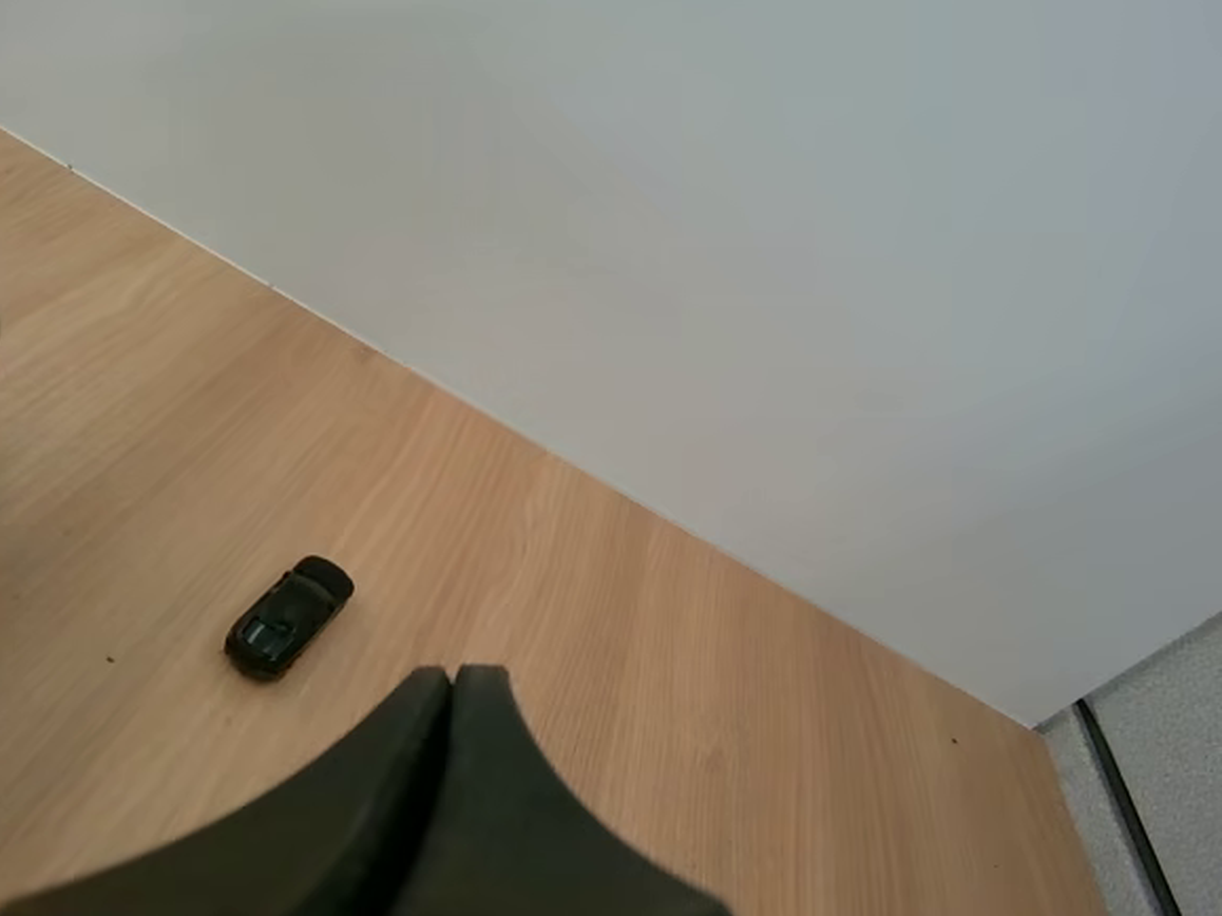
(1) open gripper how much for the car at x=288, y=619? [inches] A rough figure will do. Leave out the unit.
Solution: 1
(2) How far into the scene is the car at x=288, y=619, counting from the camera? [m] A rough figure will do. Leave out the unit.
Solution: 0.33
